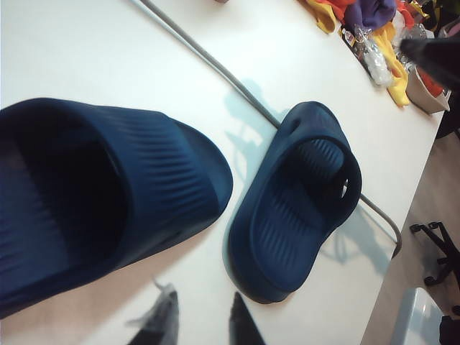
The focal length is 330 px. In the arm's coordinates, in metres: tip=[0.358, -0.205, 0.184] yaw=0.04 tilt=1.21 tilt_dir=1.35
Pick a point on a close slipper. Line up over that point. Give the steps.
Close slipper: at (94, 202)
Spot straight below the gripper: below the picture
Offset right in the picture ≈ -0.021 m
Offset up in the picture ≈ 0.084 m
Picture right, in the arm's axes = (cos(yaw), sin(yaw)) = (cos(0.04), sin(0.04)) = (0.999, 0.040)
Picture up, in the arm's axes = (-sin(yaw), cos(yaw)) = (-0.040, 0.999)
Move = offset right × picture right + offset up × picture up = -0.021 × (0.999, 0.040) + 0.084 × (-0.040, 0.999) = (-0.024, 0.083) m
New position = tip + move = (0.358, -0.205) + (-0.024, 0.083) = (0.334, -0.122) m
Distance to move = √((-0.024)² + 0.083²) = 0.086 m
Already lined up (within 0.02 m)? 0.086 ≥ 0.02, so no
